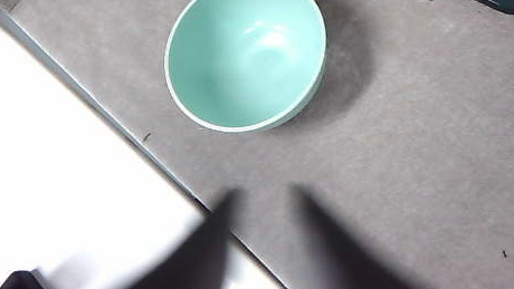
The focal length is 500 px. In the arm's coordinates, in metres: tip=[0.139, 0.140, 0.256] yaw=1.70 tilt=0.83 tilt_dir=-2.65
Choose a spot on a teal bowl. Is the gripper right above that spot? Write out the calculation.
Teal bowl: pixel (245, 59)
Spot straight below the gripper: (393, 258)
Offset right in the picture ≈ -0.101 m
Offset up in the picture ≈ 0.149 m
Picture right, in the arm's axes = (cos(yaw), sin(yaw)) = (cos(1.70), sin(1.70)) = (-0.129, 0.992)
Picture up, in the arm's axes = (-sin(yaw), cos(yaw)) = (-0.992, -0.129)
Move = offset right * picture right + offset up * picture up = -0.101 * (-0.129, 0.992) + 0.149 * (-0.992, -0.129) = (-0.135, -0.119) m
Goal = tip + move = (0.139, 0.140) + (-0.135, -0.119) = (0.004, 0.021) m
Distance to move = sqrt((-0.135)^2 + (-0.119)^2) = 0.180 m
Lined up (within 0.02 m)? 0.180 >= 0.02, so no
